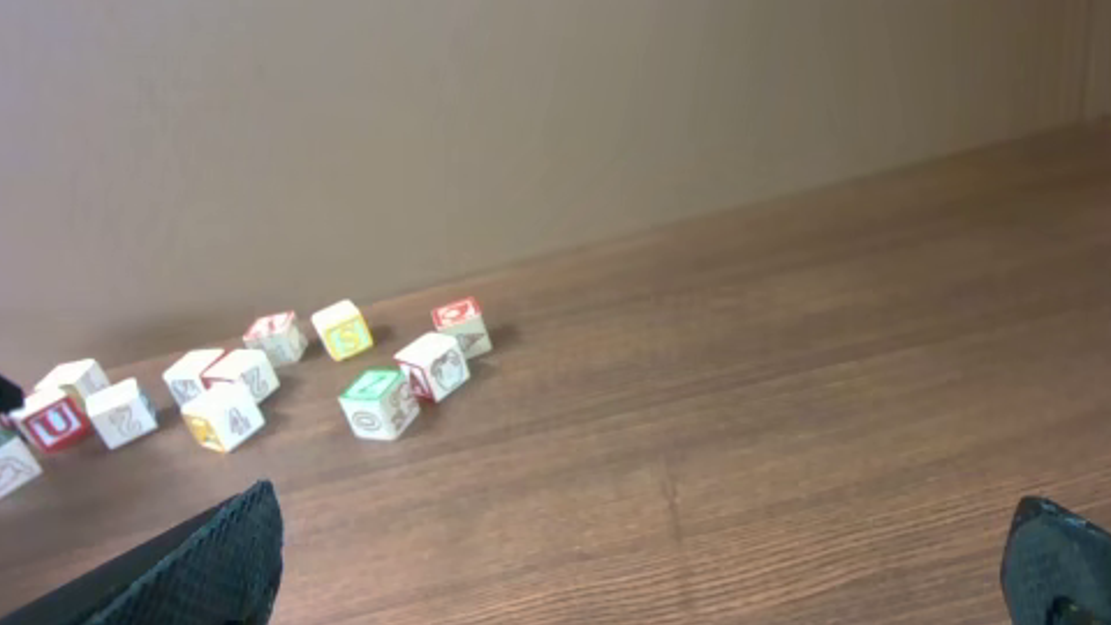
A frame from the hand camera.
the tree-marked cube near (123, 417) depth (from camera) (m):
0.490
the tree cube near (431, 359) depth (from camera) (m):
0.458
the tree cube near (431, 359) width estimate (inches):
1.3
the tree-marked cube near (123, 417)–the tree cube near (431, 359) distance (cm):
22.0
